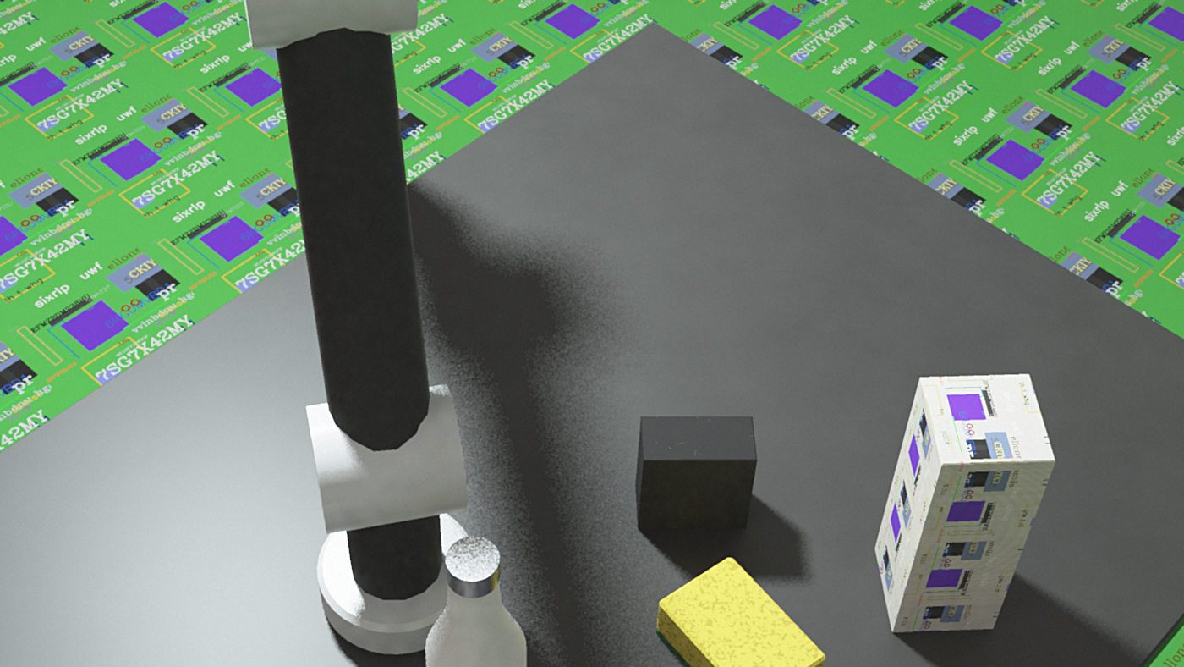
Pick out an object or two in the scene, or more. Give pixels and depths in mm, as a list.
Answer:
- box [694,472]: 1208 mm

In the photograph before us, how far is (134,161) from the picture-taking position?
286.0 cm

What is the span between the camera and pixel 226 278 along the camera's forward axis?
2.689m

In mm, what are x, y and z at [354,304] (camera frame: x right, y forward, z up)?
(-139, 1012, 17)

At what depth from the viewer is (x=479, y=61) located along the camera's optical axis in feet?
10.032

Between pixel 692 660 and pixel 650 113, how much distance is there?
57.9 cm

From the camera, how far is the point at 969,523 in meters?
1.111

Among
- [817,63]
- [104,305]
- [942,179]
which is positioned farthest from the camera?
[817,63]

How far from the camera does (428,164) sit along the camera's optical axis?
2875 millimetres

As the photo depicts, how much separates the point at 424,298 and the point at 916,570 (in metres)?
0.473

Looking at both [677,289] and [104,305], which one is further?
[104,305]

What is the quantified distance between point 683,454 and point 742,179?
15.17 inches

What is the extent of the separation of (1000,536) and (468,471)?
1.295ft

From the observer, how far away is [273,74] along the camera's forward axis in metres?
3.017

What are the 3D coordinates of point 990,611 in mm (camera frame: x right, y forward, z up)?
(275, 1192, -192)

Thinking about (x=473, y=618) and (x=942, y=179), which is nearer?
(x=473, y=618)

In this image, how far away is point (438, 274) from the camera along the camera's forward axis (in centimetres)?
142.2

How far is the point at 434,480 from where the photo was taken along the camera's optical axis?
1.071m
